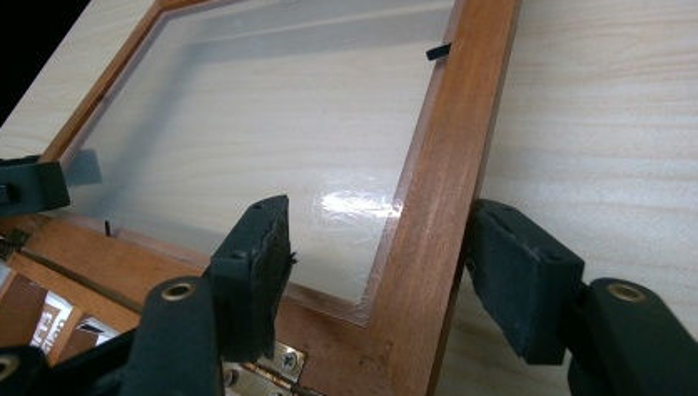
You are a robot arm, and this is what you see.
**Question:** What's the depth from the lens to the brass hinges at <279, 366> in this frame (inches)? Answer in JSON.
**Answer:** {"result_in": 3.1}

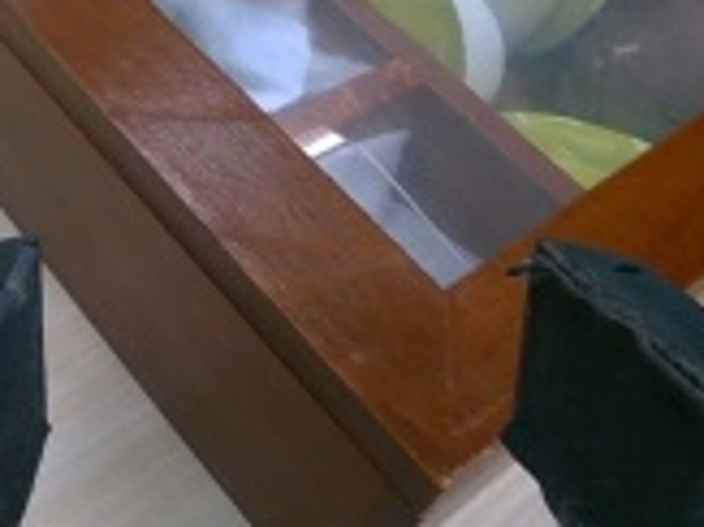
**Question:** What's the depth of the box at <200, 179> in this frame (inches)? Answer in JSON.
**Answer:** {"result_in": 5.6}

